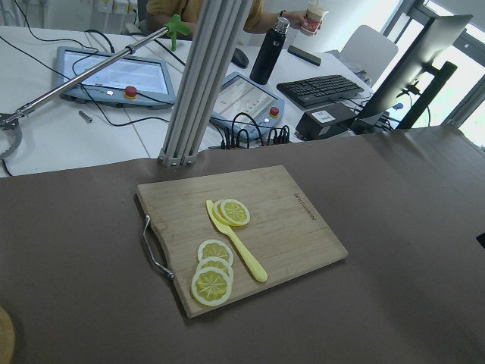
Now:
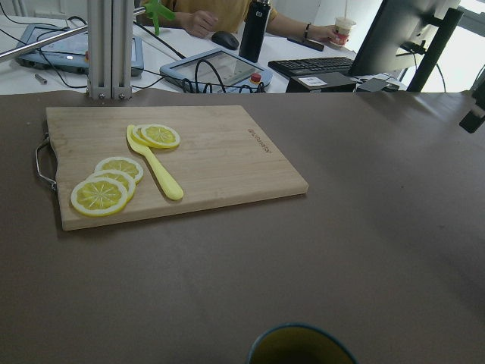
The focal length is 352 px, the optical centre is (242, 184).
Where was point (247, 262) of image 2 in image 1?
[318, 331]
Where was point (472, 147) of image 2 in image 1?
[455, 193]
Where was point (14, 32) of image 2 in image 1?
[41, 51]
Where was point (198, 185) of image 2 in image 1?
[273, 263]
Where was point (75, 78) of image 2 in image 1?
[115, 113]
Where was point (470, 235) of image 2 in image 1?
[459, 287]
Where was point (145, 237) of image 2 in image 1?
[245, 316]
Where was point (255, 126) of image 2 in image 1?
[298, 190]
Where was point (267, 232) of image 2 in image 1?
[326, 301]
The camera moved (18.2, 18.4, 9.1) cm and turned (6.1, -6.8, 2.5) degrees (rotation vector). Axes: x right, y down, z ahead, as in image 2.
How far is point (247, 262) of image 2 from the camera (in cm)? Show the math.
Same point in image 1: (318, 331)
Lens distortion: small
Corrected for the turn = (318, 331) rotated by (-6.1, 6.8, -2.5) degrees = (376, 379)
Disparity in x = 376 - 247 = 129 px
Pixels from centre = 376 - 242 = 134 px
Depth = (focal length × move right - pixels from centre × move ahead) / disparity = (352 × 18.2 - 134 × 9.1) / 129 = (6406.4 - 1219.4) / 129 = 5187 / 129 = 40.2 cm
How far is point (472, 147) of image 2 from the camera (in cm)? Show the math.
Same point in image 1: (455, 193)
Lens distortion: small
Corrected for the turn = (455, 193) rotated by (-6.1, 6.8, -2.5) degrees = (520, 222)
Disparity in y = 222 - 147 = 75 px
Pixels from centre = 222 - 184 = 38 px
Depth = (focal length × move down - pixels from centre × move ahead) / disparity = (352 × 18.4 - 38 × 9.1) / 75 = (6476.8 - 345.8) / 75 = 6131 / 75 = 81.7 cm
